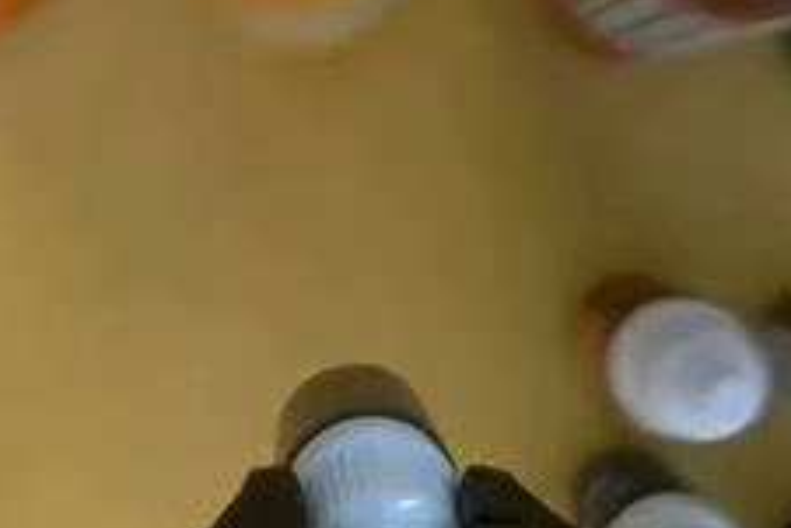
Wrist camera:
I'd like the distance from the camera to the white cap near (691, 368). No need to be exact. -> about 0.14 metres
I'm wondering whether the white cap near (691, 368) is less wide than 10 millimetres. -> no
